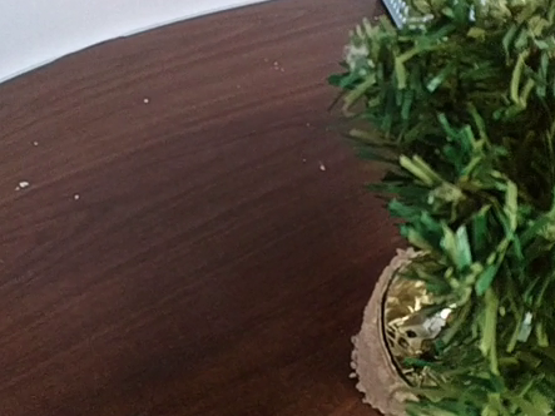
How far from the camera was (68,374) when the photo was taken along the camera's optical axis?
0.740ft

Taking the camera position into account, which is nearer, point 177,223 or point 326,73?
point 177,223

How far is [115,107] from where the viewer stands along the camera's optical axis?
0.373m

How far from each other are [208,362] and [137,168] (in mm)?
169

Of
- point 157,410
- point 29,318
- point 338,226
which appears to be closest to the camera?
point 157,410

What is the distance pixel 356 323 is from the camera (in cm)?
26.6

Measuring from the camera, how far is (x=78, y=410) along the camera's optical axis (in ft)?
0.699

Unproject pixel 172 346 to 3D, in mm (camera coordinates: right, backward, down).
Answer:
(-65, -245, 85)

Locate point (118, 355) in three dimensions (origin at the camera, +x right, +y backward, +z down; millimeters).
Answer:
(-99, -237, 90)

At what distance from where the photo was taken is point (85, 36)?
45.1cm

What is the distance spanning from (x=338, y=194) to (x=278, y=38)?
0.238 metres

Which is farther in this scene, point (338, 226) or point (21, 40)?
point (21, 40)

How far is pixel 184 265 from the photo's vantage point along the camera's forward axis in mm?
281

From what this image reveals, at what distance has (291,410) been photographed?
0.747ft

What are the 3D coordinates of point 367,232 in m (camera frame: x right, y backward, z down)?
(0.068, -0.311, 0.018)

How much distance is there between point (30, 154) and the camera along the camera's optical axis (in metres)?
0.329

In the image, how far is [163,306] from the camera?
0.261 meters

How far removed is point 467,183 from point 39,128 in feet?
1.246

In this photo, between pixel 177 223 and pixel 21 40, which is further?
pixel 21 40

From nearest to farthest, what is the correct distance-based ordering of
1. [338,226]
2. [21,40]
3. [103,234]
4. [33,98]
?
[103,234] < [338,226] < [33,98] < [21,40]

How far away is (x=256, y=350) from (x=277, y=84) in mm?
266

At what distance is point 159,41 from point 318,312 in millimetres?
353
